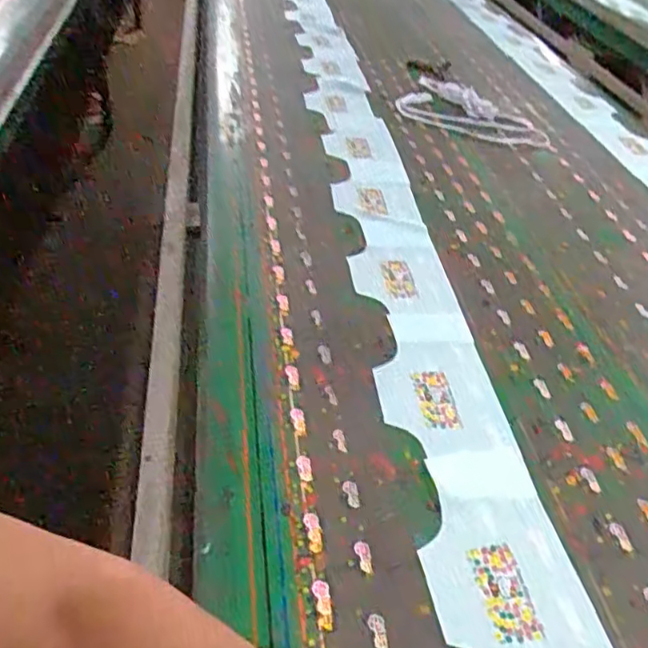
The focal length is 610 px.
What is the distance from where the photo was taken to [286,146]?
1318 mm

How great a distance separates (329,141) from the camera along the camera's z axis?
135.3cm

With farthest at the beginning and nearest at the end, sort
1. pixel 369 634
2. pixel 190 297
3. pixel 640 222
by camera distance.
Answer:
pixel 640 222
pixel 190 297
pixel 369 634

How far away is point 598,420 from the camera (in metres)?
0.840

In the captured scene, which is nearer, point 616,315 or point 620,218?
point 616,315

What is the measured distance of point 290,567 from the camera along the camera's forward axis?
0.634 m

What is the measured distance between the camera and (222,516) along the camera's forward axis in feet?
2.221

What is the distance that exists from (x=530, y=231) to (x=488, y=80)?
95.6 cm

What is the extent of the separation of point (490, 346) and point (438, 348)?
8.6 cm

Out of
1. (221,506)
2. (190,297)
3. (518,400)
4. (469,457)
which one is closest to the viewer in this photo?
(221,506)

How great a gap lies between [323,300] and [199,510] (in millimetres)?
398

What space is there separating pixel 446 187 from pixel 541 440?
2.305ft

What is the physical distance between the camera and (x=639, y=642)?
2.019 ft

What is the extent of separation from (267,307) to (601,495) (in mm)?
528

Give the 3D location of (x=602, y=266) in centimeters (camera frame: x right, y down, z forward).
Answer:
(51.4, -10.6, 112.3)

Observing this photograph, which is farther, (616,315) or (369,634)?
(616,315)

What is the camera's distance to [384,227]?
3.818ft

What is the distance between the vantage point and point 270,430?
76.4cm

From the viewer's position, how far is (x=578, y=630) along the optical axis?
617 millimetres

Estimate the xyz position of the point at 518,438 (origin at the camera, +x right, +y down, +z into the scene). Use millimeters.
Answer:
(259, 152, 810)

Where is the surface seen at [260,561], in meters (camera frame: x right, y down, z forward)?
(-0.067, 0.248, 0.636)

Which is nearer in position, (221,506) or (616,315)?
(221,506)

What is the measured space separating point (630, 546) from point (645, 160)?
1.098 metres
